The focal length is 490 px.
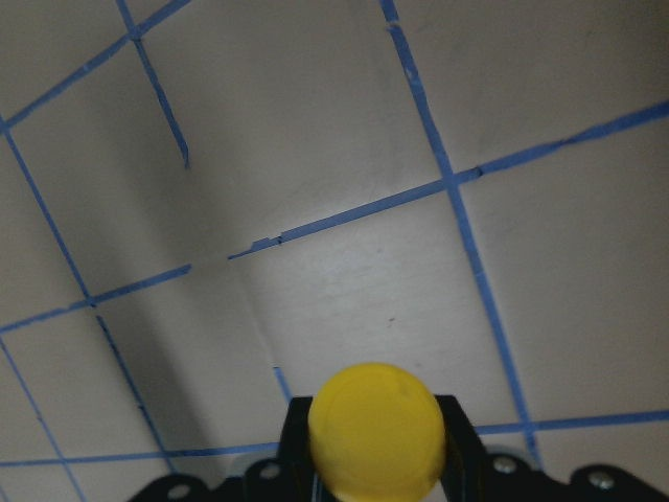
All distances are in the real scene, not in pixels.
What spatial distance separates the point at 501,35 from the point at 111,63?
38.5 cm

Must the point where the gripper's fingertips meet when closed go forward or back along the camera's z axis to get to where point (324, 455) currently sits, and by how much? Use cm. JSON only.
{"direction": "back", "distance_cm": 2.8}

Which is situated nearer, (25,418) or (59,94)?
(59,94)

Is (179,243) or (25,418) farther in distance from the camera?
(25,418)

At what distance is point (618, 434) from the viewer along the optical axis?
42.5cm

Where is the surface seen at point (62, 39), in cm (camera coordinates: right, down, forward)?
(-29.4, -22.7, 51.8)

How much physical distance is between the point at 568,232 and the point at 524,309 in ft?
0.251

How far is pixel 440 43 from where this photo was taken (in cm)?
37.8

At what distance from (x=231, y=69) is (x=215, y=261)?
20.2 centimetres

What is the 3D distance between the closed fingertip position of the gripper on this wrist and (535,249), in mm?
292

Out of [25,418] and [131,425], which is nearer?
[131,425]

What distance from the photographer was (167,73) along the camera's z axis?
18.97 inches

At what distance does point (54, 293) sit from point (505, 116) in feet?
2.001

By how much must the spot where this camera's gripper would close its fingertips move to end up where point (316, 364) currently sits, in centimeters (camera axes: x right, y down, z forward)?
(-3.4, 6.5, 36.8)

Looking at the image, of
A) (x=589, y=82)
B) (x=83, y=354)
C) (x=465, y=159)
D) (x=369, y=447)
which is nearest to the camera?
(x=369, y=447)

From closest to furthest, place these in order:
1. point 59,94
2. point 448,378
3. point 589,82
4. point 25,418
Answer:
point 589,82, point 448,378, point 59,94, point 25,418

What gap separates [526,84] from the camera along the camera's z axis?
1.198 feet

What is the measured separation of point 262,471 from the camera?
11.2 centimetres

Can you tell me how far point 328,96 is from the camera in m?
0.427

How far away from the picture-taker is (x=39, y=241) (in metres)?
0.639

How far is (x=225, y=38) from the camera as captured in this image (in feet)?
1.464

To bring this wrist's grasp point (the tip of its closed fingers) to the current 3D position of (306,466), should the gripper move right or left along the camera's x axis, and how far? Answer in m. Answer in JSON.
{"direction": "left", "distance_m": 0.020}

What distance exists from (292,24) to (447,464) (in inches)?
15.22

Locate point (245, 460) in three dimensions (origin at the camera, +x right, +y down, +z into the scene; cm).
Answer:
(-11.7, 26.8, 62.1)

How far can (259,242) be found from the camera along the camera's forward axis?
505 mm

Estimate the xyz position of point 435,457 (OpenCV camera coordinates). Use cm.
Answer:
(2.7, 5.6, 13.2)

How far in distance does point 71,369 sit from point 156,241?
0.293 meters
